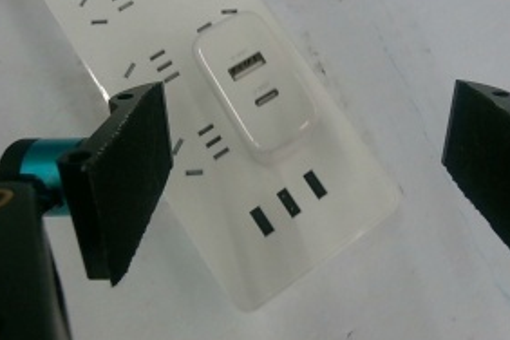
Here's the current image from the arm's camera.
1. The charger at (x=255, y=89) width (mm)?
37
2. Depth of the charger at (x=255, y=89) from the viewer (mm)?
179
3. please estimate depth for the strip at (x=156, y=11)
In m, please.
0.185
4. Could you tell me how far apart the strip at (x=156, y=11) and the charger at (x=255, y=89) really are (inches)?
2.4
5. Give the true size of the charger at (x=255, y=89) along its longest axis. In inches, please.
2.5
